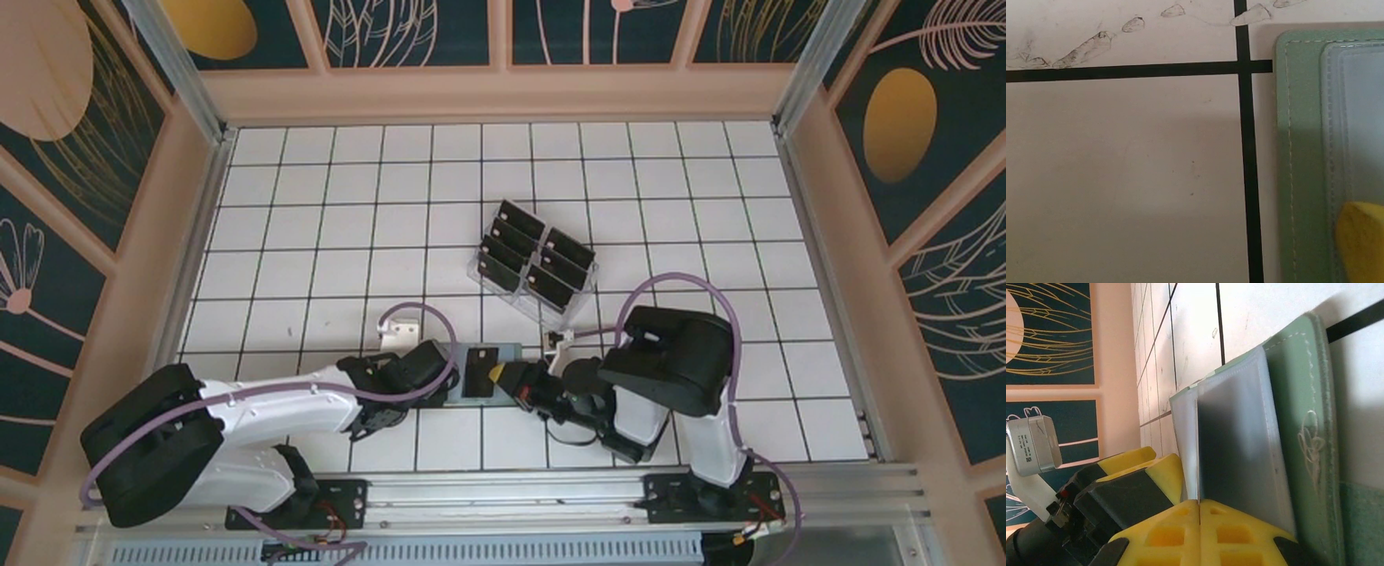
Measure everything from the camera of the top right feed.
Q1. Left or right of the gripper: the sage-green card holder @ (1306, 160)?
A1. right

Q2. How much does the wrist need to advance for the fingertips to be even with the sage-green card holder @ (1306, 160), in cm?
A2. 1.3

